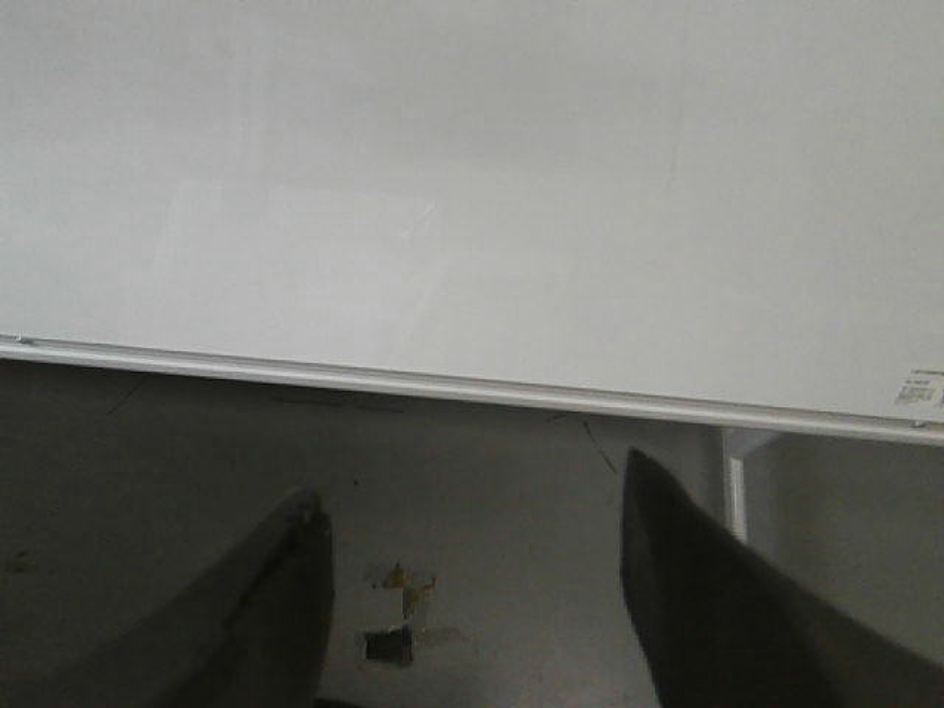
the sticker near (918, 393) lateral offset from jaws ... 9.4 in to the right
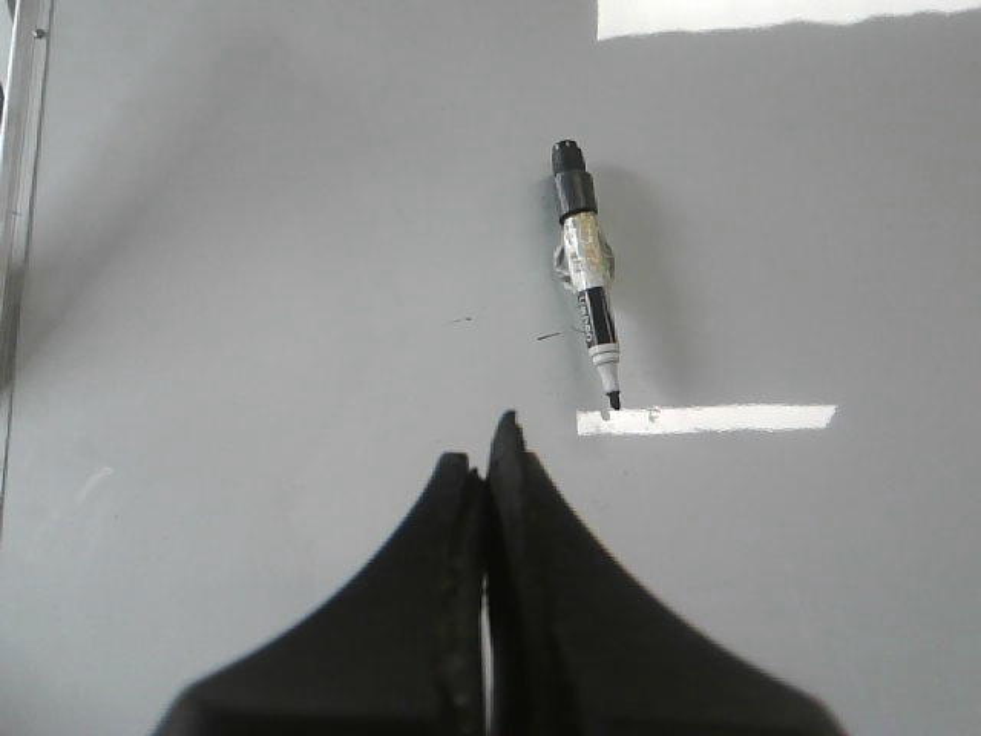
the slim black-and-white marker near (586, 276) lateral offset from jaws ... 1.9 in to the right
